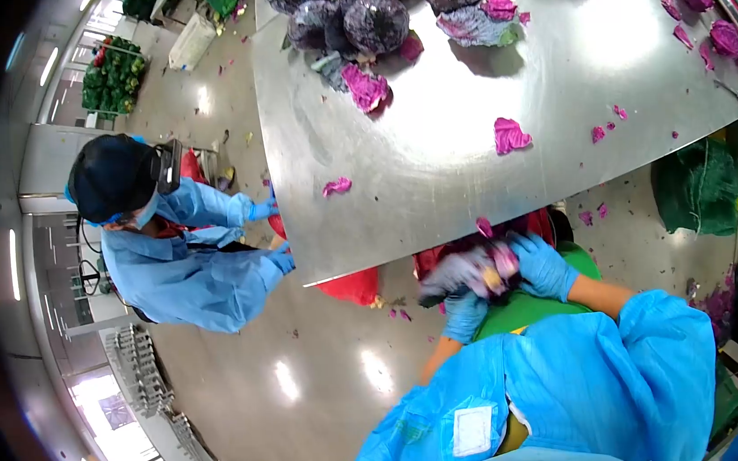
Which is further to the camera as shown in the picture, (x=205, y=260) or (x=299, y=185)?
(x=205, y=260)

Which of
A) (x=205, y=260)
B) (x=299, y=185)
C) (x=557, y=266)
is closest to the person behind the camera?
(x=557, y=266)

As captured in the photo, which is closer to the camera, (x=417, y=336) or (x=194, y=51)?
(x=417, y=336)

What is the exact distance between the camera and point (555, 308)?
0.386 metres

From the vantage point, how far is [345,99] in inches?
20.07

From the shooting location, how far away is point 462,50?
0.398 m

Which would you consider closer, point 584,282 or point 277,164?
point 584,282

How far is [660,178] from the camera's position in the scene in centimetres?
72.5

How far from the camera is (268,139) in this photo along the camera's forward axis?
609 mm

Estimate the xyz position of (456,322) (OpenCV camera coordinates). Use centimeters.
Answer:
(15.8, 17.2, 47.3)

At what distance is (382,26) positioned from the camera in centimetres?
36.6

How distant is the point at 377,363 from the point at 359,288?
21.80 inches

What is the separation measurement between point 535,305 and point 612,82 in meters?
0.442

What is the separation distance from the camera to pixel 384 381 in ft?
4.780

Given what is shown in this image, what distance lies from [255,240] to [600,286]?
184.2 cm

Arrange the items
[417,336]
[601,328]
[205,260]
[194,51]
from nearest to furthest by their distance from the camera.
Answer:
[601,328], [205,260], [417,336], [194,51]

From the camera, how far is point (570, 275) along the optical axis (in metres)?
0.373

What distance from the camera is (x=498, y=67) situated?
0.374 m

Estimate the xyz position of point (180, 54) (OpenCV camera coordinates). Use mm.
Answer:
(-2021, -1736, 1889)

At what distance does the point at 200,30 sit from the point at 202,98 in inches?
31.19

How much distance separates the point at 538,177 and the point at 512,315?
255mm

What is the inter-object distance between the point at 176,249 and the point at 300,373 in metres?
1.496

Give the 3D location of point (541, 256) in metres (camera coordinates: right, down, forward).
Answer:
(0.309, 0.050, 0.426)
